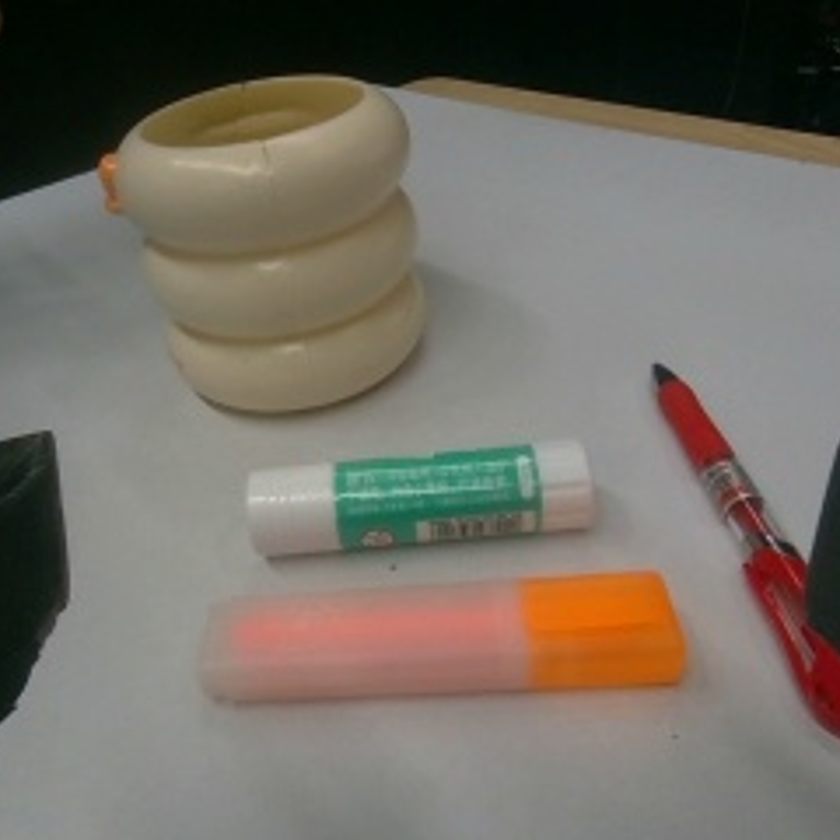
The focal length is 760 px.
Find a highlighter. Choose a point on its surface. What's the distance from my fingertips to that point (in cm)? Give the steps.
Where the fingertips would meet: at (416, 464), depth ≈ 11.2 cm
Highlighter: at (582, 631), depth ≈ 17.4 cm
Forward = object depth - fingertip depth = 17.4 - 11.2 = 6.2 cm
Right of the fingertips ≈ 4.3 cm
Down from the fingertips ≈ 4.2 cm
Total distance = sqrt(forward^2 + right^2 + down^2) = sqrt(6.2^2 + 4.3^2 + 4.2^2) = 8.6 cm
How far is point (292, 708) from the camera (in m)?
0.188
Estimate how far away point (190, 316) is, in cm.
25.9
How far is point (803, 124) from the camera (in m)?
1.627
